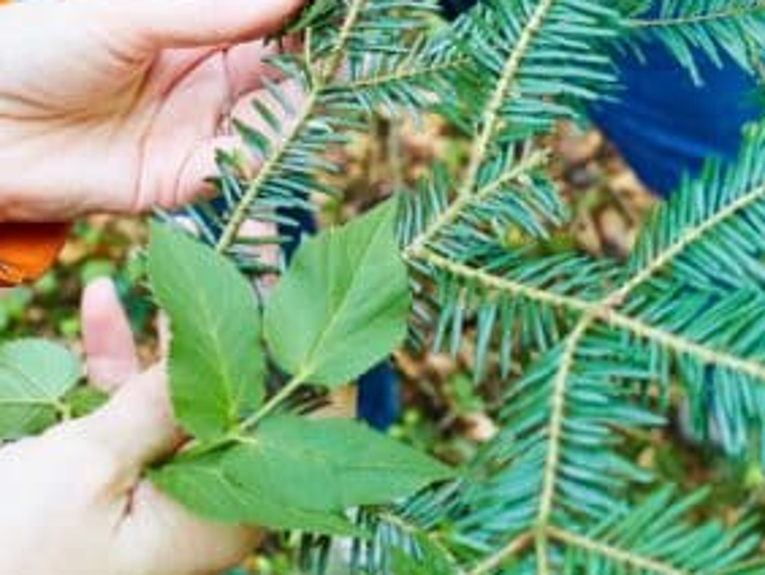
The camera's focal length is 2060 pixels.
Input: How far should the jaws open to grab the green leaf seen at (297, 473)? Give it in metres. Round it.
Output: about 0.05 m
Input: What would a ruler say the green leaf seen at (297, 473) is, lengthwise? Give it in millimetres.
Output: about 113 mm
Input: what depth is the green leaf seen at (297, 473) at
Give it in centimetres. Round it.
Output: about 82 cm
